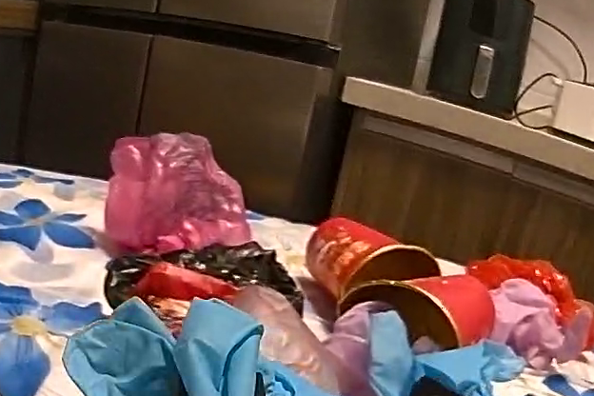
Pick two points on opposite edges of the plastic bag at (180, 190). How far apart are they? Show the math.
True size ≈ 10.0 cm
Edge pixels: (106, 199), (239, 184)
Size in pixels = √((239 − 106)² + (199 − 184)²) = 134 px
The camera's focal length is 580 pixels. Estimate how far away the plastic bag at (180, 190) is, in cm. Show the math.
Depth = focal length × true size ÷ size in pixels = 580 × 10.0 ÷ 134 = 43.3 cm
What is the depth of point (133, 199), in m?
0.400
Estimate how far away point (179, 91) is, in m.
1.092
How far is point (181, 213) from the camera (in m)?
0.406
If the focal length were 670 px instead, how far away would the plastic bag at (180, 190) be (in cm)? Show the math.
Depth = focal length × true size ÷ size in pixels = 670 × 10.0 ÷ 134 = 50.0 cm
